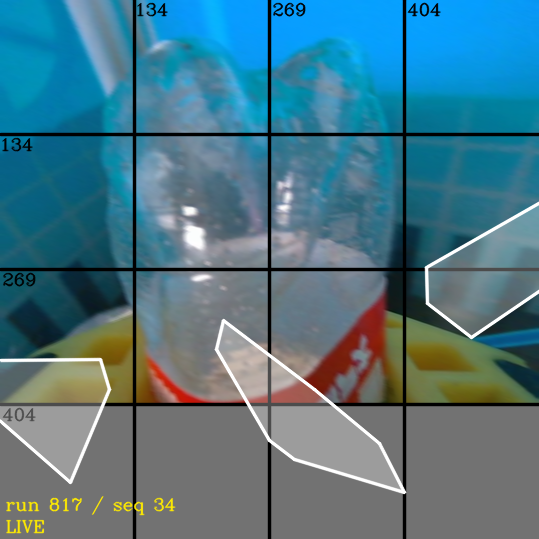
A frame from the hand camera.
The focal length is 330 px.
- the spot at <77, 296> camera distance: 288 mm.
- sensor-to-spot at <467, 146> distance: 211 mm.
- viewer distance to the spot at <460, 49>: 183 mm.
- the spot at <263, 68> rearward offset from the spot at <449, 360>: 176 mm.
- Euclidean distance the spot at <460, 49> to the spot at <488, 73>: 21 mm.
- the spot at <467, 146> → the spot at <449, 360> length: 184 mm.
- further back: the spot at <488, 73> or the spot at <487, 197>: The spot at <487, 197>.
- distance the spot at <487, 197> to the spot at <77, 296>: 339 mm.
